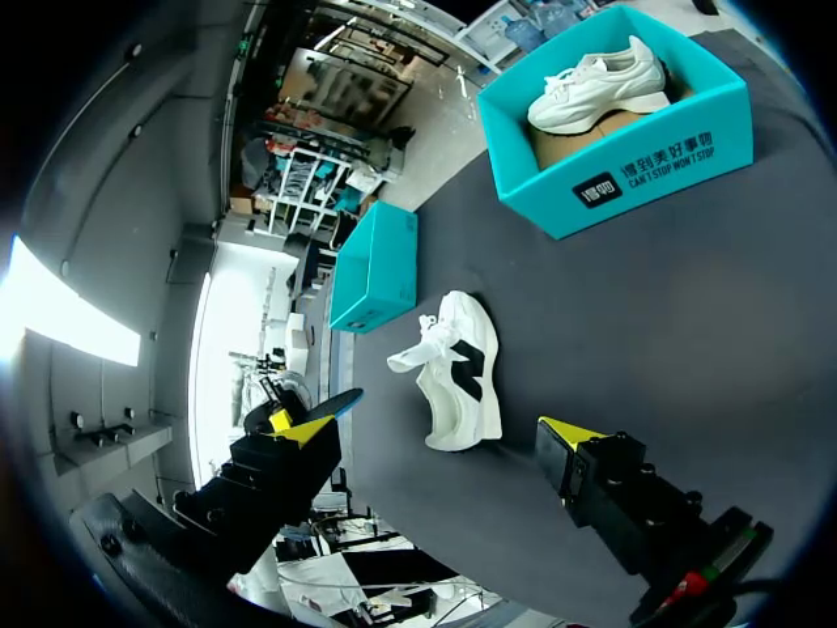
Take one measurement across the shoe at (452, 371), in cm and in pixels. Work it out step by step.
Real size ≈ 23.9 cm
Edge pixels: (426, 315), (484, 437)
Size in pixels = √((484 − 426)² + (437 − 315)²) = 135 px
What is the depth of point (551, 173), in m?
0.26
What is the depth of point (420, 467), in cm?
60.0
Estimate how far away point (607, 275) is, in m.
0.32
